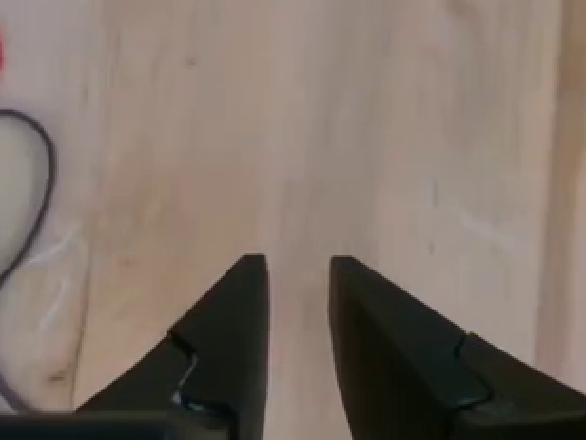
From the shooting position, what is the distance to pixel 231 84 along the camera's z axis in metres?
0.171

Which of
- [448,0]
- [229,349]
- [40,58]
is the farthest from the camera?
[448,0]

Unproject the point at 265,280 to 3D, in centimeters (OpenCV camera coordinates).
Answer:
(-0.5, 0.9, 9.9)

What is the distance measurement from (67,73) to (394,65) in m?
0.092

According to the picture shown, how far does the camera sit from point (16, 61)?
0.159 metres

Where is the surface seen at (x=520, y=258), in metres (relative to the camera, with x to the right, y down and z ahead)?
(0.067, 0.011, 0.190)

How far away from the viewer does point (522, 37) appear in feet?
0.618

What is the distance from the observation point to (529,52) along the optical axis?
0.619 feet

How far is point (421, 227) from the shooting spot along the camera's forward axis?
0.183 metres

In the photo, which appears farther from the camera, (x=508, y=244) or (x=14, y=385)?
(x=508, y=244)

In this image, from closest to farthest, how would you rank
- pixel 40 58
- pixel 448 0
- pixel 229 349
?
pixel 229 349
pixel 40 58
pixel 448 0

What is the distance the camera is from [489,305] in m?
0.188

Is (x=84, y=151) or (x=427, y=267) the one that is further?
(x=427, y=267)

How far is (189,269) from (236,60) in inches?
2.35

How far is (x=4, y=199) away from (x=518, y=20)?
15.7cm

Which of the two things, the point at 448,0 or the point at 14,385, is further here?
the point at 448,0

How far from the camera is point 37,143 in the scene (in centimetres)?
16.1

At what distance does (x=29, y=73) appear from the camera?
16.0cm

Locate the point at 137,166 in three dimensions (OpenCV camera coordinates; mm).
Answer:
(-43, -15, 167)

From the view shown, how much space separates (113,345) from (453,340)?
11.4 centimetres

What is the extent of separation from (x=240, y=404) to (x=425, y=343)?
0.027 meters

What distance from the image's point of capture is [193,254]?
0.560 ft

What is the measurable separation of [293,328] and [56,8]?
110 millimetres
